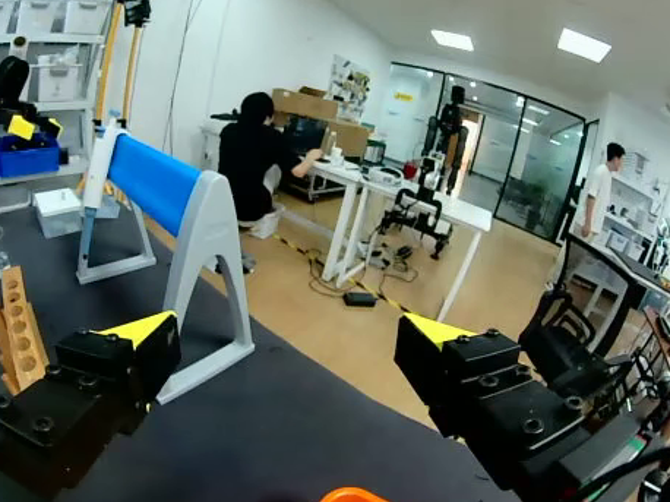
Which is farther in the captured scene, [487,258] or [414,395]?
[487,258]

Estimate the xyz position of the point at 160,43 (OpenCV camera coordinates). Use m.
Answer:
(-1.401, -1.689, 1.806)

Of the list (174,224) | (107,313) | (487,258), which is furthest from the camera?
(487,258)

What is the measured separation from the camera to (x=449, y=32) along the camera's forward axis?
3.312 meters

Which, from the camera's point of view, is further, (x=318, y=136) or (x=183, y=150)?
(x=183, y=150)

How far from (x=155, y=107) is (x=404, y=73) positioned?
4710mm

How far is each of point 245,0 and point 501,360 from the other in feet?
11.173

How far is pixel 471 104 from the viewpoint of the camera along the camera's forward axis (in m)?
4.709

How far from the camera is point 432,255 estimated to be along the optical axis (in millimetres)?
2935

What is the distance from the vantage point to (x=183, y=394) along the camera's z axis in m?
0.322

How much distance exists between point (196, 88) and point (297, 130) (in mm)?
1152

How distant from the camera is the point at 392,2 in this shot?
2823mm

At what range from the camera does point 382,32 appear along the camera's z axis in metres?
4.129

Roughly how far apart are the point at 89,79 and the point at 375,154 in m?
3.662

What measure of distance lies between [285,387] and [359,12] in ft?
15.321

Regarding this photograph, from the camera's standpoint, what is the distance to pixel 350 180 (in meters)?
1.757

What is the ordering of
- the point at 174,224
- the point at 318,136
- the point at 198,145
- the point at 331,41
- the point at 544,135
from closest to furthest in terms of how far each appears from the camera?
1. the point at 174,224
2. the point at 318,136
3. the point at 198,145
4. the point at 331,41
5. the point at 544,135

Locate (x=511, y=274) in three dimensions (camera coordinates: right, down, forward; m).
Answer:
(1.920, 0.311, 2.962)

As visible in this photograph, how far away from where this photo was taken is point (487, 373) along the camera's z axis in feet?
0.242

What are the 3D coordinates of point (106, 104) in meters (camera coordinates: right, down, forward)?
(-1.717, -1.071, 1.664)

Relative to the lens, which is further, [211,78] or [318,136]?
[211,78]

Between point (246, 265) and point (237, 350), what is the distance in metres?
1.645

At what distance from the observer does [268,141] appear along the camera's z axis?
1580 mm
